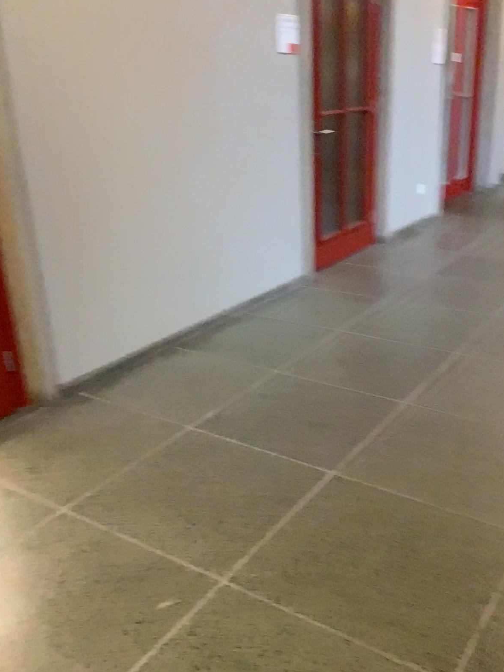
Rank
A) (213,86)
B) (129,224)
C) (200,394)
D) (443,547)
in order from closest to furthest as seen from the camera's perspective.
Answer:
(443,547) < (200,394) < (129,224) < (213,86)

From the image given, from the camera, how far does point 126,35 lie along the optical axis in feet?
10.7

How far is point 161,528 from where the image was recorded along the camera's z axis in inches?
87.7

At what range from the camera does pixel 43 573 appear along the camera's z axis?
2040mm

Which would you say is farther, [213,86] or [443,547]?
[213,86]

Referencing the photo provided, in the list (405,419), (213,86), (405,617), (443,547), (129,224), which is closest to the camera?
(405,617)

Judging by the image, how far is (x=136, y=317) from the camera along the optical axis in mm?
3629

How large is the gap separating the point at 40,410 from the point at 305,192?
267cm

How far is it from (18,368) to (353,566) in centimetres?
180

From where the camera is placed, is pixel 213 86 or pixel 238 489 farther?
pixel 213 86

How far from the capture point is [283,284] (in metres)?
4.75

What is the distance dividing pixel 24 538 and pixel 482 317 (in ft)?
9.37

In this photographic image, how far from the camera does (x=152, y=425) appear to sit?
289 centimetres

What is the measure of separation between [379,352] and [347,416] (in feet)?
2.47

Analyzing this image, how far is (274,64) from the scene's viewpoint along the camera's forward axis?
14.3 feet

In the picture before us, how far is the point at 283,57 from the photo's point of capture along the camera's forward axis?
174 inches

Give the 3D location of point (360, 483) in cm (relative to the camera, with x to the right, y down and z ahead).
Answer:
(39, 53, 242)

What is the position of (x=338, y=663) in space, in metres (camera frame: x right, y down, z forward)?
(0.21, 0.81, 1.68)

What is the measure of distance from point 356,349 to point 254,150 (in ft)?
5.06

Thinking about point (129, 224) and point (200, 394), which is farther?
point (129, 224)

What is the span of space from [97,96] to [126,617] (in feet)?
7.63

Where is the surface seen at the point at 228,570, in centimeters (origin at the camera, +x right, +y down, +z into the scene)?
(-7, 70, 202)

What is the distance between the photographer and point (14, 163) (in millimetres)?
2829
